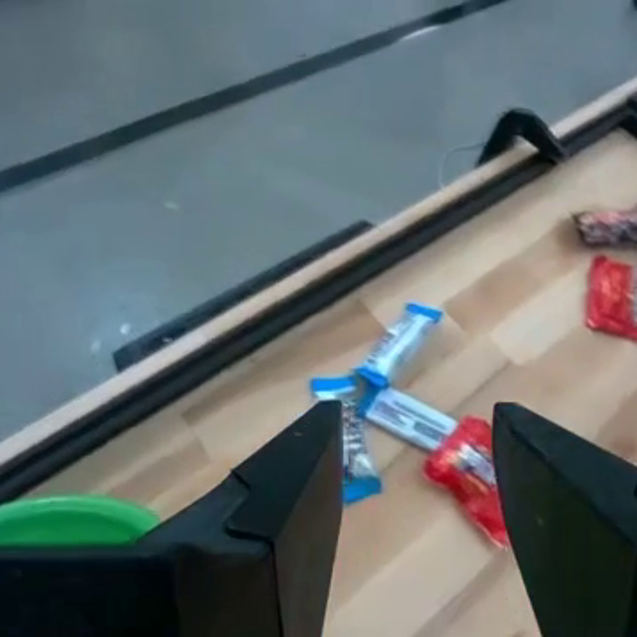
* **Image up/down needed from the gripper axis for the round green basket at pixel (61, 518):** down
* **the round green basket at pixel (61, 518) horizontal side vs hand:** left
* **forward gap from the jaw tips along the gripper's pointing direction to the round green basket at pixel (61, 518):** 11.9 cm
